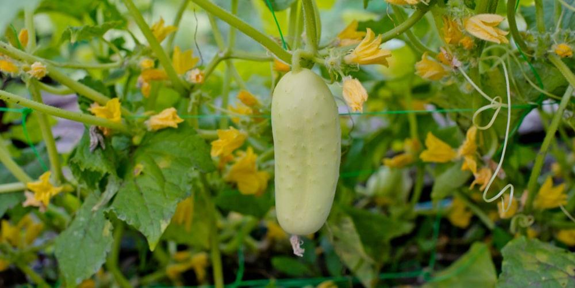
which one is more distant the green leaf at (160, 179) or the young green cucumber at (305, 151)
The green leaf is more distant.

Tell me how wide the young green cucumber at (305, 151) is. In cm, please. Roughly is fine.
My estimate is 4 cm.

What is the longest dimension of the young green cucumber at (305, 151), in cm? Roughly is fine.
Roughly 10 cm.

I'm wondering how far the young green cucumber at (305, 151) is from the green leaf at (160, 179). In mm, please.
Best guess: 148 mm.

